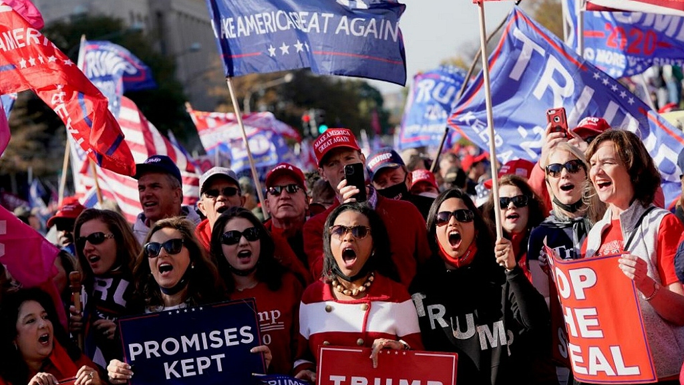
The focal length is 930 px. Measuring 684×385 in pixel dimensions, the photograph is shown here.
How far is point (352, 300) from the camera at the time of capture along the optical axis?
475 cm

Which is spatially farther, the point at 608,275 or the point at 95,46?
the point at 95,46

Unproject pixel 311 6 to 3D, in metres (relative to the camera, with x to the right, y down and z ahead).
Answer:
(-0.22, -1.36, 6.76)

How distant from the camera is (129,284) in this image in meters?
5.58

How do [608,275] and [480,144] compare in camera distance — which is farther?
[480,144]

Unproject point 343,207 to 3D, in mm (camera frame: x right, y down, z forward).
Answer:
(9, 79, 4902)

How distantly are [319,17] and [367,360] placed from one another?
9.88 feet

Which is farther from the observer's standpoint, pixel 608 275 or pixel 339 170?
pixel 339 170

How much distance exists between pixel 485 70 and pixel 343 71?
1715 millimetres

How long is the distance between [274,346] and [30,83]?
8.07ft

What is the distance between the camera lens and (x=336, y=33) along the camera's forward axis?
6.66 meters

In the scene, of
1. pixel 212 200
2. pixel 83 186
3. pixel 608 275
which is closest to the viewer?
pixel 608 275

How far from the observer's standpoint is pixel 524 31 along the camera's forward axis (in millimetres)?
7887

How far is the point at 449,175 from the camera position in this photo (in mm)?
10094

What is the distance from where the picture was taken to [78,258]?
5.75 m

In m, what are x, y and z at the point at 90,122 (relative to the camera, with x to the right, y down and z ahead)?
(-1.61, -0.45, 5.94)

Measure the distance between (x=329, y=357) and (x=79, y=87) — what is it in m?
2.60

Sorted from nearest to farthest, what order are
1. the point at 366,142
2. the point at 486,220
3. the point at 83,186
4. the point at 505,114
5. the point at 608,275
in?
the point at 608,275
the point at 486,220
the point at 505,114
the point at 83,186
the point at 366,142

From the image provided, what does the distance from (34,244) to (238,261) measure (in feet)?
4.27

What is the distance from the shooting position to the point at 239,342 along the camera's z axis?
15.6ft

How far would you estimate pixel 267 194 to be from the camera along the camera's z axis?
6.57 metres

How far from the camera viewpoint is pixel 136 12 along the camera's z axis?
74.7 m

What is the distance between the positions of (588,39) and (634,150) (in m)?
6.21
